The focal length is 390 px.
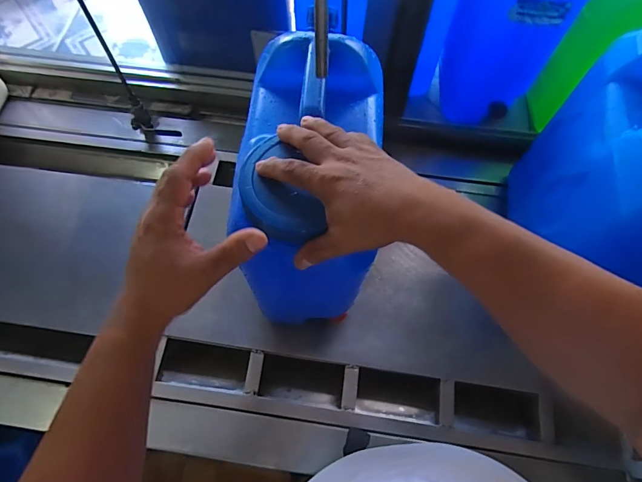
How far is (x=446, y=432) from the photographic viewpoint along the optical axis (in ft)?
2.212

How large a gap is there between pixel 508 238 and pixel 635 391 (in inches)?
4.59

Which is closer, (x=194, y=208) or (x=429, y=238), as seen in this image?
(x=429, y=238)

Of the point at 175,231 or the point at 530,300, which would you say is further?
the point at 175,231

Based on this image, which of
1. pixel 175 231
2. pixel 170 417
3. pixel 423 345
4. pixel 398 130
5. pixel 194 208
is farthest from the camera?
pixel 398 130

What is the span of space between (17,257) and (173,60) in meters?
0.555

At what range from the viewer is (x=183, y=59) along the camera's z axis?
923 mm

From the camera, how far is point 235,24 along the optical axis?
878 millimetres

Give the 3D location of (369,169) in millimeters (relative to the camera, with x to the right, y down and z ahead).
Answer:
(40, -59, 329)

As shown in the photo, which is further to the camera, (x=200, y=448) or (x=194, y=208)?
(x=194, y=208)

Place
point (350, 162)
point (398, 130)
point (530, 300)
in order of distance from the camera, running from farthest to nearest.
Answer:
point (398, 130), point (350, 162), point (530, 300)

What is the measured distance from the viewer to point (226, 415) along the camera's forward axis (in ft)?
2.334

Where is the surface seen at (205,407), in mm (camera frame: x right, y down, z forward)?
(-204, 295, 698)

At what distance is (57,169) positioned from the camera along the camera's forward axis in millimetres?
944

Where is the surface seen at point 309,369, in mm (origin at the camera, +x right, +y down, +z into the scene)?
(-21, 240, 740)

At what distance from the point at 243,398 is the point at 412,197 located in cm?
54.5

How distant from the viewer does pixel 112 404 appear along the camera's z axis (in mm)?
285

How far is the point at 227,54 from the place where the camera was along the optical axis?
36.20 inches

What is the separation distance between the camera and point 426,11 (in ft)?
2.177

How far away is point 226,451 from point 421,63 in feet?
3.016

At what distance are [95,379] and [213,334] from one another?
46.9 cm

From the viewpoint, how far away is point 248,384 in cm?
70.7

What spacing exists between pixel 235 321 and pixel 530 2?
768 millimetres
